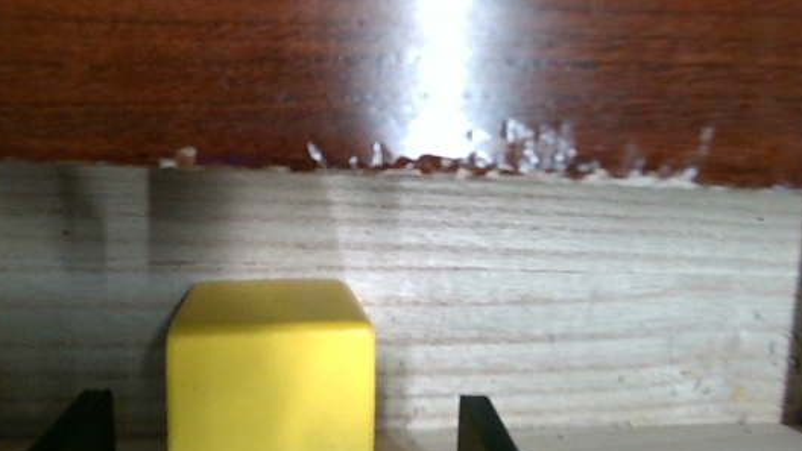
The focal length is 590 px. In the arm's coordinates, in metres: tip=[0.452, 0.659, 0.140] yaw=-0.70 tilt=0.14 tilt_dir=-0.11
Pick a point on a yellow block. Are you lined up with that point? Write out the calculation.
Yellow block: at (271, 398)
Going straight down, the gripper lands at: (291, 409)
Gap right in the image ≈ -0.005 m
Gap up in the image ≈ 0.013 m
Image right, in the arm's axes = (cos(yaw), sin(yaw)) = (cos(-0.70), sin(-0.70)) = (0.765, -0.644)
Image up, in the arm's axes = (-sin(yaw), cos(yaw)) = (0.644, 0.765)
Move = gap right * image right + gap up * image up = -0.005 * (0.765, -0.644) + 0.013 * (0.644, 0.765) = (0.005, 0.013) m
Goal = tip + move = (0.452, 0.659) + (0.005, 0.013) = (0.457, 0.672) m
Distance to move = sqrt(0.005^2 + 0.013^2) = 0.014 m
Lined up (within 0.02 m)? 0.014 < 0.02, so yes
